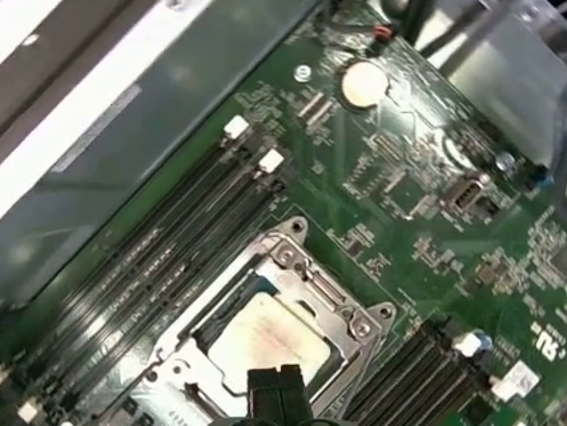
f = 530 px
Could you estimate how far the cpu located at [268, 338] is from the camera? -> 233 millimetres
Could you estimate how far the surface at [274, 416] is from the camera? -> 131 millimetres
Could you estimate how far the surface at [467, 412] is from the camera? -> 235 millimetres
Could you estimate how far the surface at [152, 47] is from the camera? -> 87 millimetres
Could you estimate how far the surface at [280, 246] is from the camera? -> 236 millimetres
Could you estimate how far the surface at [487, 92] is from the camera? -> 260 millimetres
